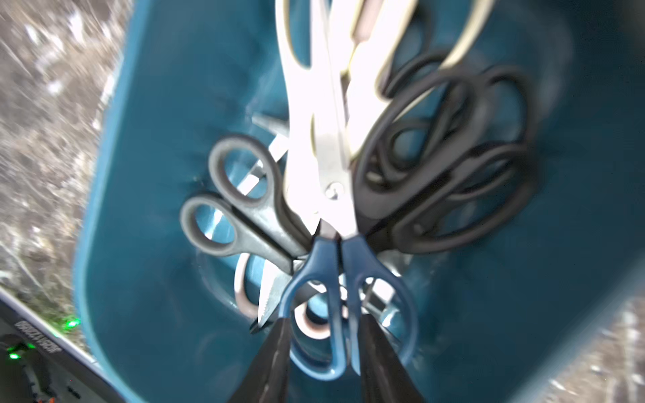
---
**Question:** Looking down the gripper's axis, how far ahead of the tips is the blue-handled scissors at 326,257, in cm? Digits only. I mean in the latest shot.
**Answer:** 1.3

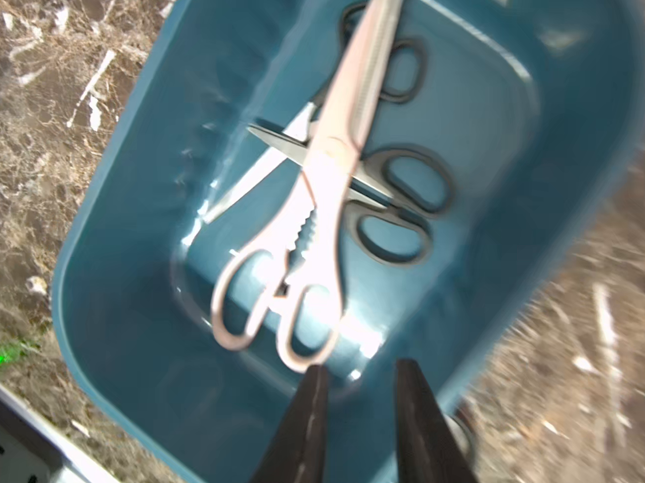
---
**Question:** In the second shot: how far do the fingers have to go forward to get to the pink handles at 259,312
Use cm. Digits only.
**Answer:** 7.7

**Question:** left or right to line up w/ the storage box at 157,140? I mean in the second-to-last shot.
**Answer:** left

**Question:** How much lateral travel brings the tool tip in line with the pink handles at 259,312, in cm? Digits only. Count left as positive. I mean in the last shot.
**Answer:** 5.5

